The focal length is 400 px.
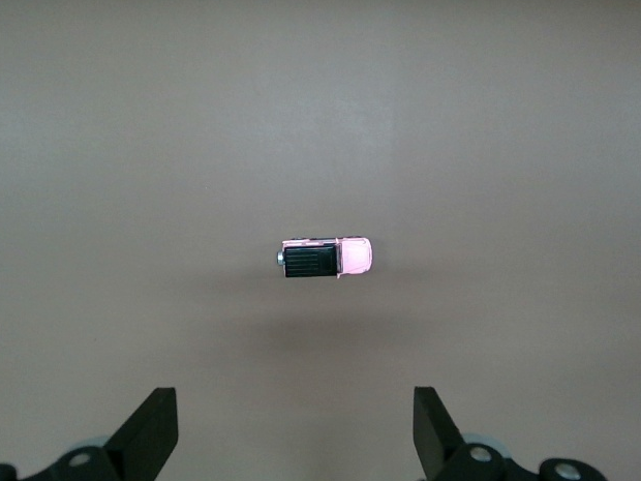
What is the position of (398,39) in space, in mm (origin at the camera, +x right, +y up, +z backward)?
(106, 273, -545)

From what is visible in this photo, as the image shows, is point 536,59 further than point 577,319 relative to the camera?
No

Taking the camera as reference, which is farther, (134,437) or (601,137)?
(601,137)

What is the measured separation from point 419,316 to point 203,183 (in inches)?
14.61

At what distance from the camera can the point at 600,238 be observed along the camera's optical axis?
1.888ft

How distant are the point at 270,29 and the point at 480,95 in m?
0.303

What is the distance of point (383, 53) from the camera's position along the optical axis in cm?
54.7

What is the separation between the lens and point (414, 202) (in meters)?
0.574

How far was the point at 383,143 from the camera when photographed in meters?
0.564

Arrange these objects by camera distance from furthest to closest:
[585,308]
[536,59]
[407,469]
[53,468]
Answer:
[407,469]
[585,308]
[536,59]
[53,468]

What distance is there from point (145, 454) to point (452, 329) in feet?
1.774

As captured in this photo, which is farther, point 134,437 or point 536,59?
point 536,59

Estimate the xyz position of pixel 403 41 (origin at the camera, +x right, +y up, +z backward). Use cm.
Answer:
(11.3, 27.1, -54.5)

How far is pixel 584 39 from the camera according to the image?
54.1 cm

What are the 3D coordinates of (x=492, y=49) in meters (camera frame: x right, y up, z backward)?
(0.235, 0.261, -0.544)

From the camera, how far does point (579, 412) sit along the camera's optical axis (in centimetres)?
61.1

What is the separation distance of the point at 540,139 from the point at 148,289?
607 mm

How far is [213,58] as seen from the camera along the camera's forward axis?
552 mm

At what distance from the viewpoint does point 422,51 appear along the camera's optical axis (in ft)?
1.793

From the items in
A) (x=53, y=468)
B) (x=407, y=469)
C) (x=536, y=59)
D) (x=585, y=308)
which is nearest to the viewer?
(x=53, y=468)

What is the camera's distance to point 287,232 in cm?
58.3

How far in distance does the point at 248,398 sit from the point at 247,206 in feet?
0.974

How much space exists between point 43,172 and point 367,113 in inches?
18.63
